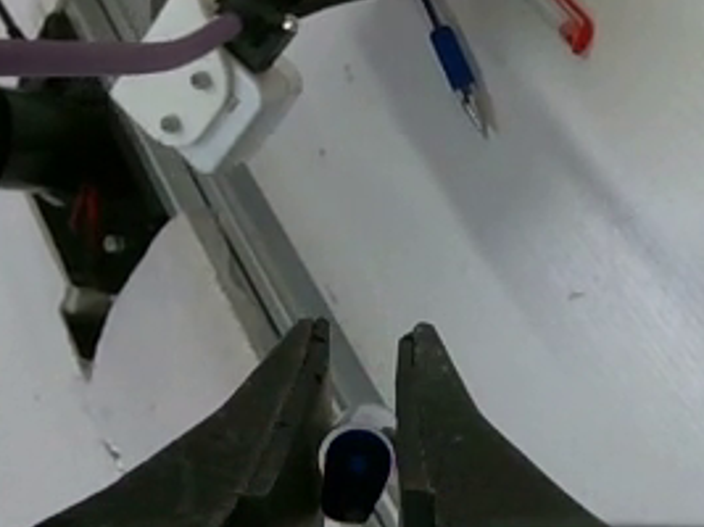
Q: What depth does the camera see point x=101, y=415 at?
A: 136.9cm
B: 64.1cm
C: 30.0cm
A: B
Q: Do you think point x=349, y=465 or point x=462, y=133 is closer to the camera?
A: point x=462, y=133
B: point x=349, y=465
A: B
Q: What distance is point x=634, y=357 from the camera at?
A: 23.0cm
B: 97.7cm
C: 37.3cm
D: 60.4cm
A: C
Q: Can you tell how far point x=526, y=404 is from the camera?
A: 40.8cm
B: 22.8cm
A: A
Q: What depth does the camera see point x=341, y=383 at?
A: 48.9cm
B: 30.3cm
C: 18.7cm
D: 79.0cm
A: A
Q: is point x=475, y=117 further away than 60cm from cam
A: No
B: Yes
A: A
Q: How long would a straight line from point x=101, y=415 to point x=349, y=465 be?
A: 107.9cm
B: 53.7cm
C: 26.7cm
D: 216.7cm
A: B
